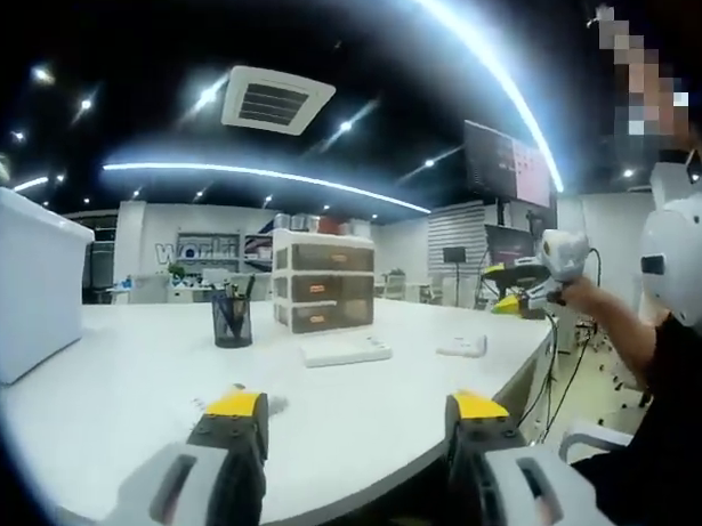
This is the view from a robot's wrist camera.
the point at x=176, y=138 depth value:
2.32 meters
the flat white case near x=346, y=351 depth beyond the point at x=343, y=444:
0.21 meters
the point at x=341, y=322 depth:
0.57 meters
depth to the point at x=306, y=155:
3.45 meters
